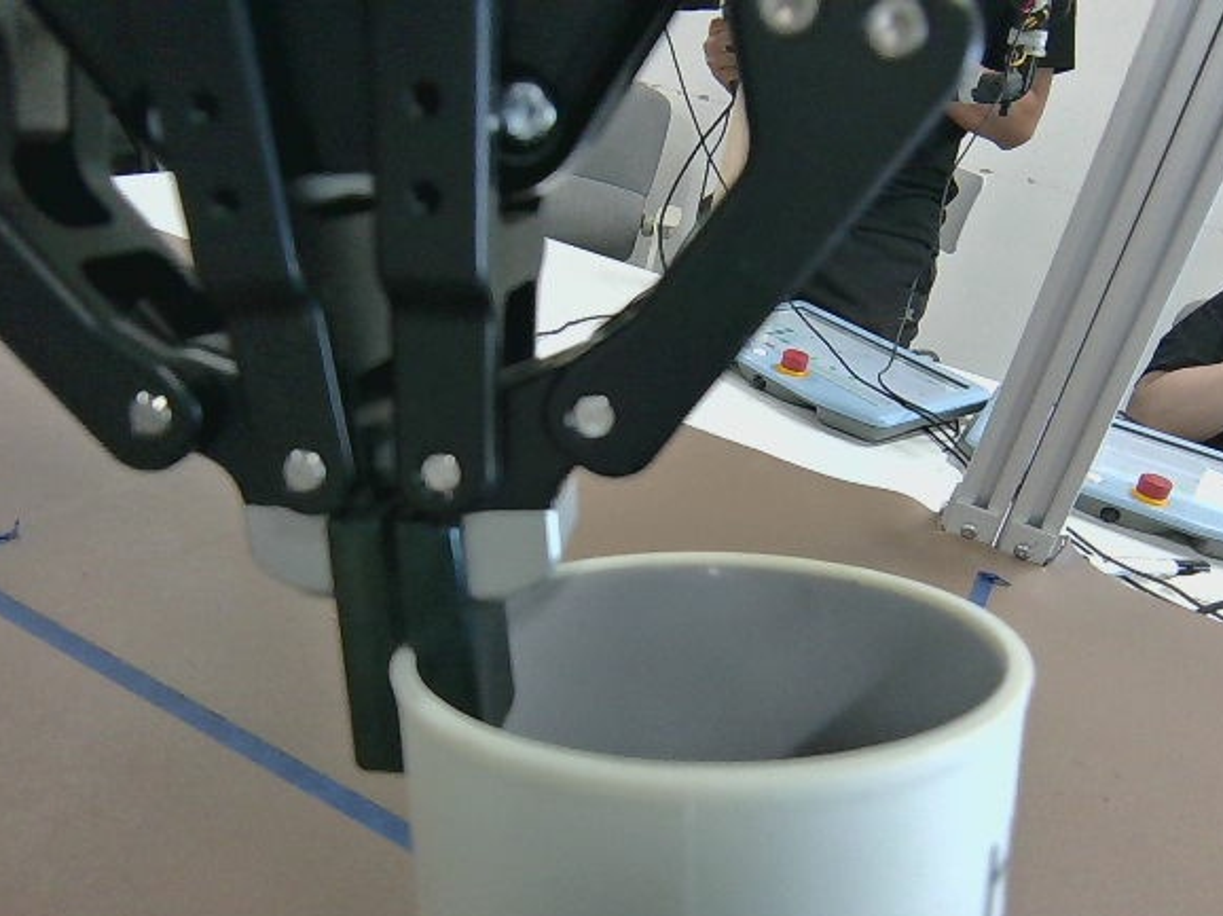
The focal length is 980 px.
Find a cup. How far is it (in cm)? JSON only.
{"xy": [739, 798], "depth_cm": 9.8}
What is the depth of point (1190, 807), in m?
0.427
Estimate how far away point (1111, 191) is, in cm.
49.3
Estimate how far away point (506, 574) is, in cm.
12.7
